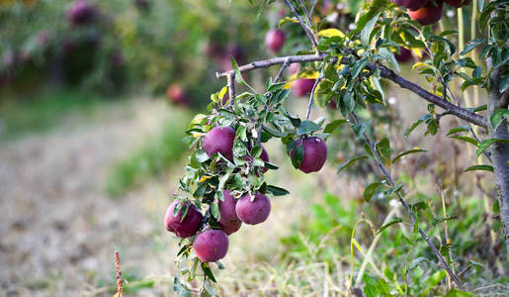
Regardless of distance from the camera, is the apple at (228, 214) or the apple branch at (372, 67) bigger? the apple branch
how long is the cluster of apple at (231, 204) 0.32 m
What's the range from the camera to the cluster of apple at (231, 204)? 1.34 m
